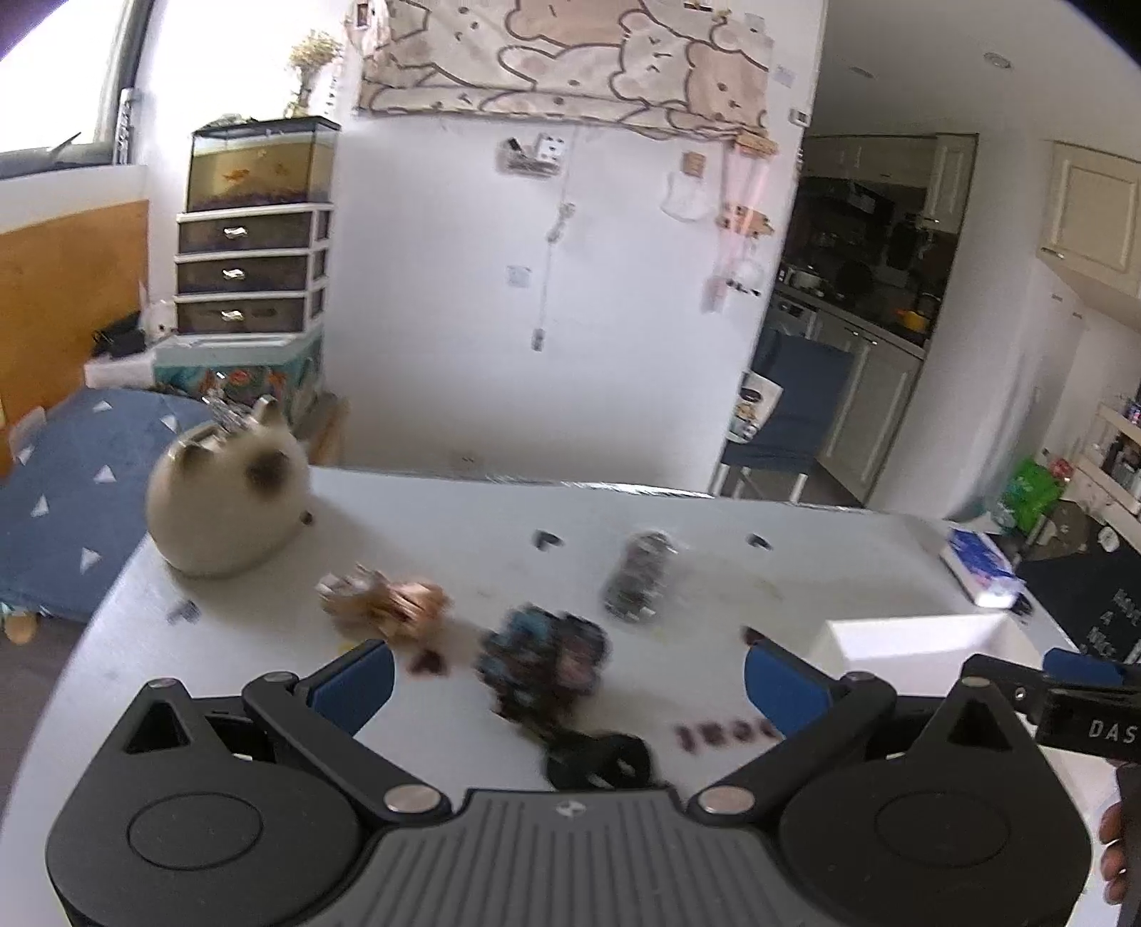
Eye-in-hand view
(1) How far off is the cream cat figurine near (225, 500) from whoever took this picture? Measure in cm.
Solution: 38 cm
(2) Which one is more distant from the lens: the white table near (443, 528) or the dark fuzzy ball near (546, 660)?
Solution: The white table
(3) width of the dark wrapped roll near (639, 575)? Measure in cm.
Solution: 5 cm
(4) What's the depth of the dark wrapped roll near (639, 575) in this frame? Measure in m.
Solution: 0.49 m
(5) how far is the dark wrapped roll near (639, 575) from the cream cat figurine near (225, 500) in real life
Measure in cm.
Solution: 38 cm
